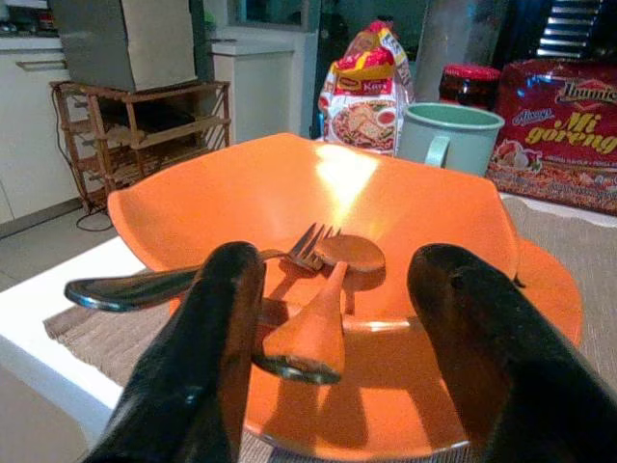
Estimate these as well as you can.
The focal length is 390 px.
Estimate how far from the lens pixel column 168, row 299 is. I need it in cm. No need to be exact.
About 11 cm.
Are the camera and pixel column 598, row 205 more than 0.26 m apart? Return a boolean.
True
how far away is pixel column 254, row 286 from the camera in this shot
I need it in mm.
About 88 mm.
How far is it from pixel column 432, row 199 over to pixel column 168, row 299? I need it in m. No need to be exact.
About 0.17 m.
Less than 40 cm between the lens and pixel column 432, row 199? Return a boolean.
True
